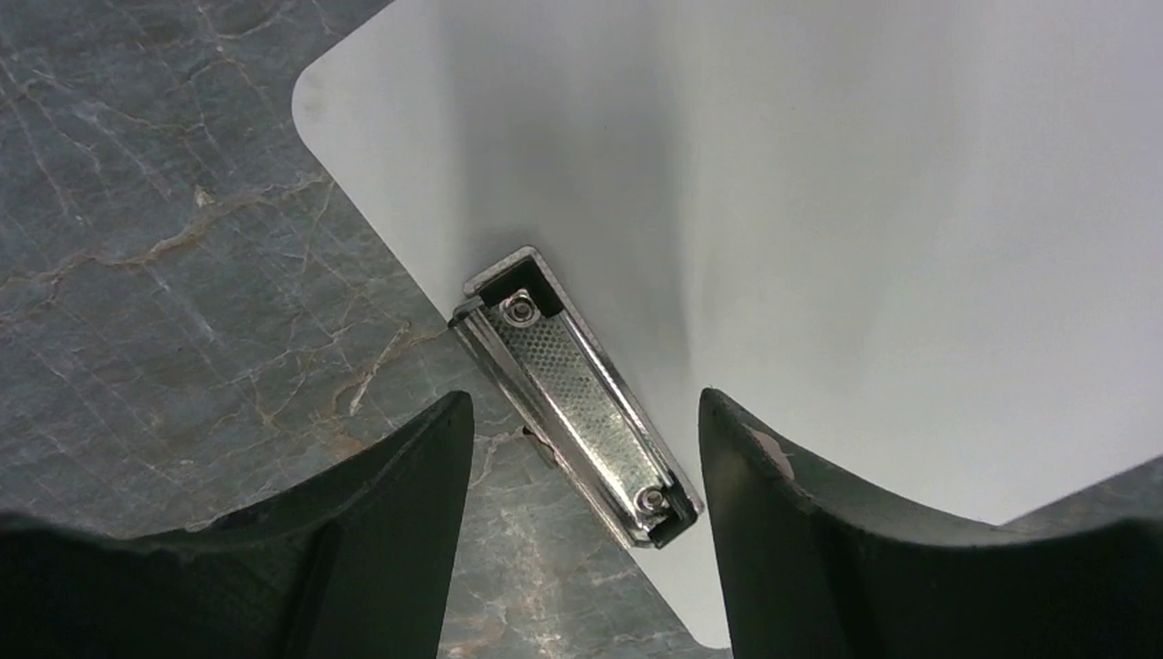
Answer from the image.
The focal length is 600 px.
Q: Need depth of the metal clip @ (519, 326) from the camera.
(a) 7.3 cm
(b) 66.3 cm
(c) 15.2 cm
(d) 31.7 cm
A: (c)
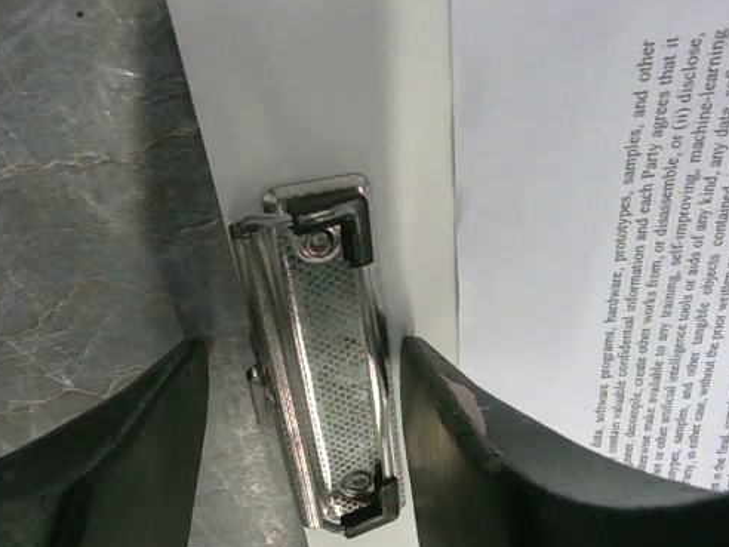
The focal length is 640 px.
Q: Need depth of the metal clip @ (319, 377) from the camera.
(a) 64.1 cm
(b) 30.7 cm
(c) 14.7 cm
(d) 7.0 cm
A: (c)
